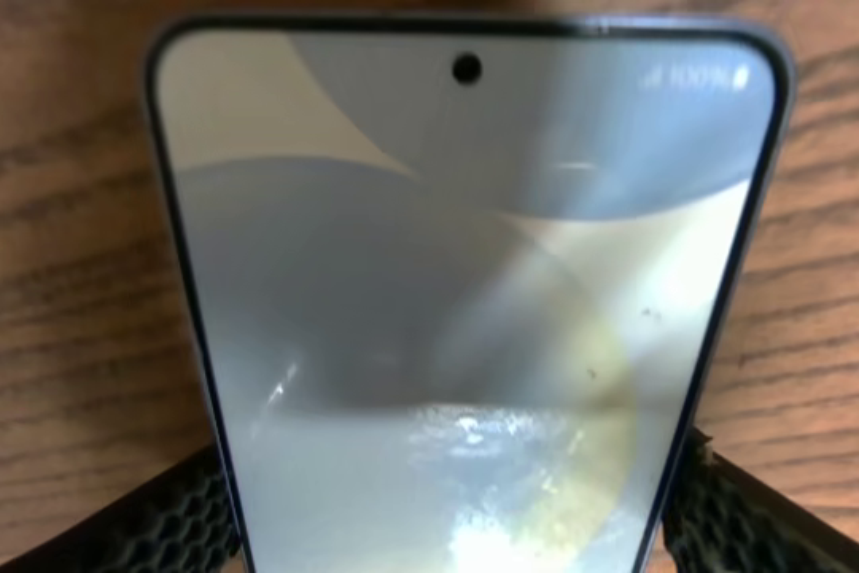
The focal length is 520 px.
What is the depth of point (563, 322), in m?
0.075
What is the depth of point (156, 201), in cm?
7.4
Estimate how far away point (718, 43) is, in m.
0.060
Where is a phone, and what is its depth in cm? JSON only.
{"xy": [462, 188], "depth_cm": 6.6}
